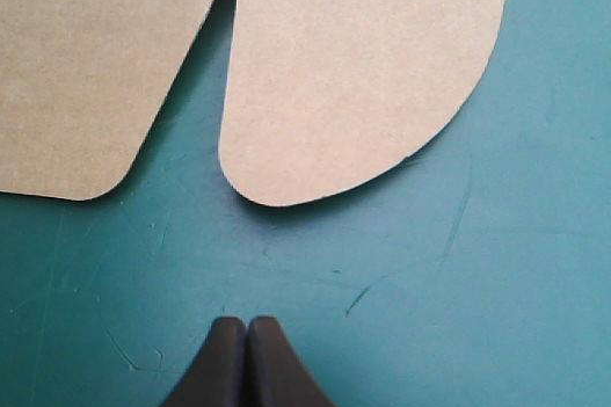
From where the picture was taken, the rounded ear near 359,53 is about 21 centimetres away.
In the wrist camera view, aligning the jaws with the rounded ear near 359,53 takes a move of 4 centimetres to the right and 5 centimetres up.
